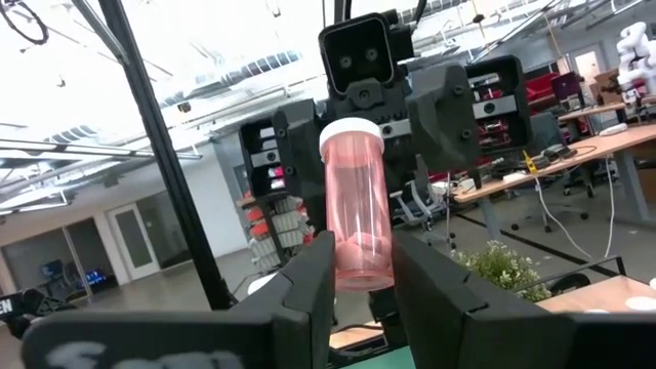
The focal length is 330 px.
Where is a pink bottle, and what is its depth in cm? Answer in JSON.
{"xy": [356, 206], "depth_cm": 11.0}
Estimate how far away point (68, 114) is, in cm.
366.1
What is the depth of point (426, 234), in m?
3.940
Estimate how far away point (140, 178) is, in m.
5.114
